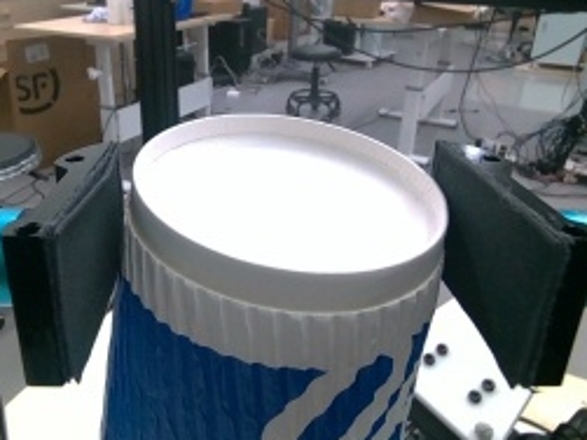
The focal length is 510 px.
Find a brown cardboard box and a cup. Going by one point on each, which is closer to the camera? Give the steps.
Brown cardboard box: at (36, 92), depth: about 247.1 cm
Cup: at (277, 296), depth: about 7.5 cm
Compare the depths: 7.5 < 247.1
Closer: cup
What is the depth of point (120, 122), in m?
2.259
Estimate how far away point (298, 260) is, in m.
0.076
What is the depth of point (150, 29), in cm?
129.0
